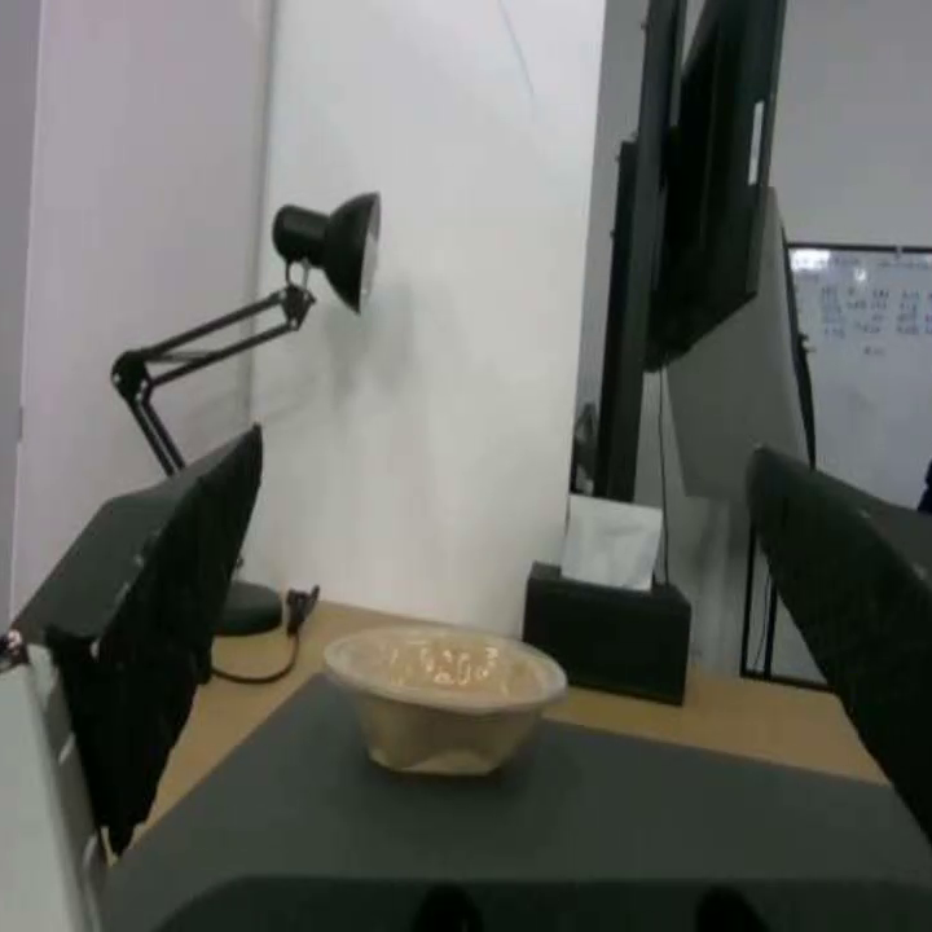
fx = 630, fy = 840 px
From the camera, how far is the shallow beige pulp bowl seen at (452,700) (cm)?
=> 48.7
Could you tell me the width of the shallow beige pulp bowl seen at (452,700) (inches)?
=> 6.5
